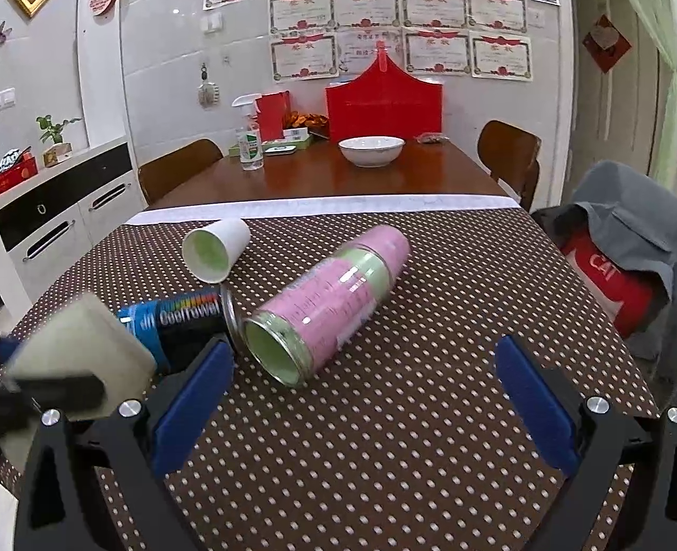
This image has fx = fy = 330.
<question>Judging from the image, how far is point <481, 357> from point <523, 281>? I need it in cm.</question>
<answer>13.5 cm.</answer>
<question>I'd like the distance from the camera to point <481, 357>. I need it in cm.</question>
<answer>26.3 cm.</answer>
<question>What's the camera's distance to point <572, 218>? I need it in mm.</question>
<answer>540 mm.</answer>
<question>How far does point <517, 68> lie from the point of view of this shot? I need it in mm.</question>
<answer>1012 mm.</answer>
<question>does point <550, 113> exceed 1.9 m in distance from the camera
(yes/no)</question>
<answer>No.</answer>
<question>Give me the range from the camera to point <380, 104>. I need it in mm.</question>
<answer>1013 mm.</answer>
